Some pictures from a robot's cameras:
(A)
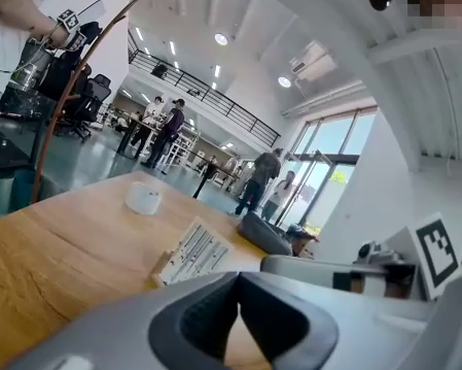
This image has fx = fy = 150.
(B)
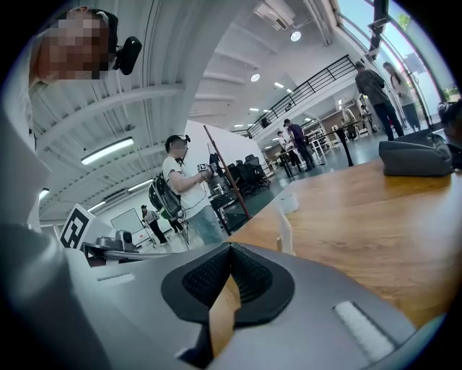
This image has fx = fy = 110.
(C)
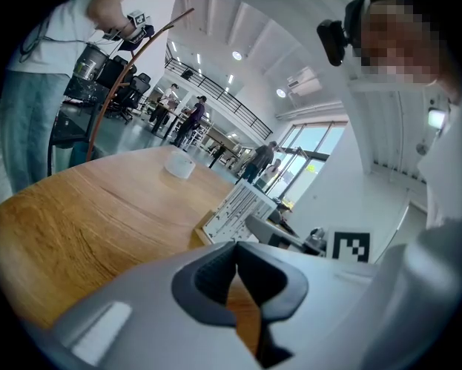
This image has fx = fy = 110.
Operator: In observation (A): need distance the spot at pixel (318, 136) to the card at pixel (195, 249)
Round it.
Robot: 18 ft
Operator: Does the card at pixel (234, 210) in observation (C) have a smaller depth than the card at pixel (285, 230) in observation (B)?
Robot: nope
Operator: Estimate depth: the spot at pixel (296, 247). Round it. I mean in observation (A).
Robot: 9 ft
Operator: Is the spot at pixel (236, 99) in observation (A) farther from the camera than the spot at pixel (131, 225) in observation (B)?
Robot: yep
